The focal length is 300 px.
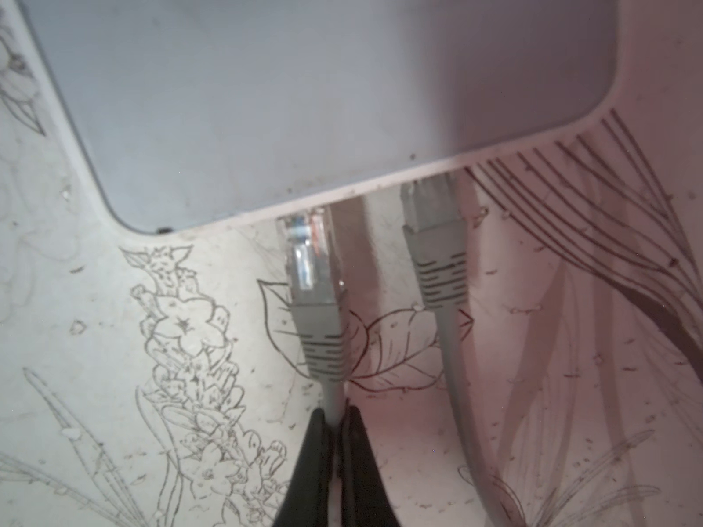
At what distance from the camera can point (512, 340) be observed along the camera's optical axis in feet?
0.33

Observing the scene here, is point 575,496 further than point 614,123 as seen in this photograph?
Yes

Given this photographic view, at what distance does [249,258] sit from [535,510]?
0.14 m

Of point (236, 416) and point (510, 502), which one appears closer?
point (236, 416)

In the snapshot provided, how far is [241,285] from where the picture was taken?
3.30 inches

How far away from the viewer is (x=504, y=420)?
4.29 inches

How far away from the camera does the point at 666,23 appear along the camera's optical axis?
0.252 ft

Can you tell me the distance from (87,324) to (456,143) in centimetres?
11.1

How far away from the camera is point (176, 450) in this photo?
0.321ft

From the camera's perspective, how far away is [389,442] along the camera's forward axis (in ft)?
0.35

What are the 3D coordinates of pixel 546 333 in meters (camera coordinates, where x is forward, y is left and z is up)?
(0.100, -0.062, -0.021)

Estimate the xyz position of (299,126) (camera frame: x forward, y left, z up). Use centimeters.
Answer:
(6.6, 1.2, 2.9)

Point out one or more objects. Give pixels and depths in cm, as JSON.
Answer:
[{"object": "switch", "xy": [330, 91], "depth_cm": 6.5}]

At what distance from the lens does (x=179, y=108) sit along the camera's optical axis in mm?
65

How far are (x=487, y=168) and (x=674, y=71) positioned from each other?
51 mm

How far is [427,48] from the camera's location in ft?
0.22

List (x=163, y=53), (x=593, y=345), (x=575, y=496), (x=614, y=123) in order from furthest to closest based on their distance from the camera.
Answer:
(x=575, y=496), (x=593, y=345), (x=614, y=123), (x=163, y=53)

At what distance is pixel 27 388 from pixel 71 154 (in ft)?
0.23
